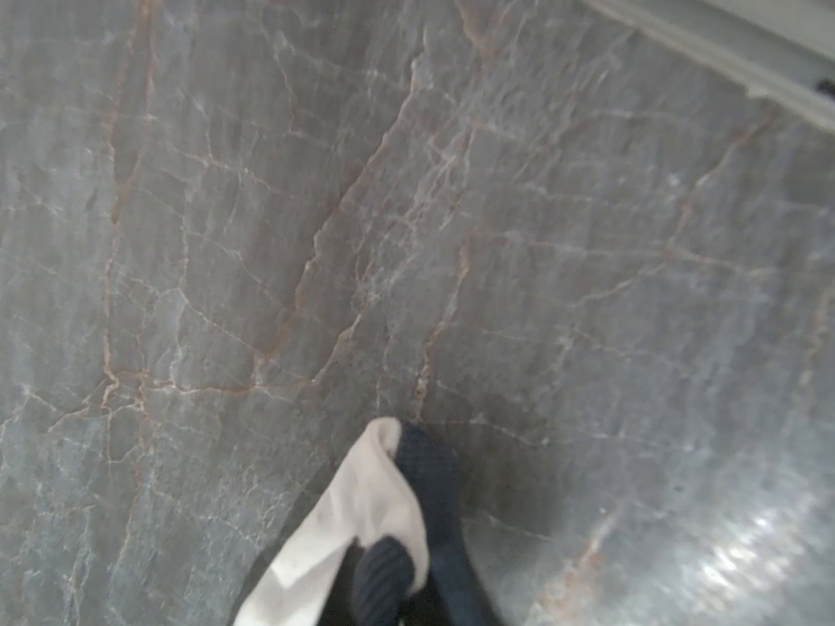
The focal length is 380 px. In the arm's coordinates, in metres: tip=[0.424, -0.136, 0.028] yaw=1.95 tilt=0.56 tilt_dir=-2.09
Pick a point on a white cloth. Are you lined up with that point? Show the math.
White cloth: at (300, 575)
Spot straight below the gripper: (400, 530)
Offset right in the picture ~ -0.031 m
Offset up in the picture ~ -0.018 m
Picture right, in the arm's axes = (cos(yaw), sin(yaw)) = (cos(1.95), sin(1.95)) = (-0.370, 0.929)
Picture up, in the arm's axes = (-sin(yaw), cos(yaw)) = (-0.929, -0.370)
Move = offset right * picture right + offset up * picture up = -0.031 * (-0.370, 0.929) + (-0.018) * (-0.929, -0.370) = (0.028, -0.022) m
Target = tip + move = (0.424, -0.136) + (0.028, -0.022) = (0.452, -0.158) m
Distance to move = sqrt(0.028**2 + (-0.022)**2) = 0.036 m
Lined up (within 0.02 m)? 0.036 >= 0.02, so no
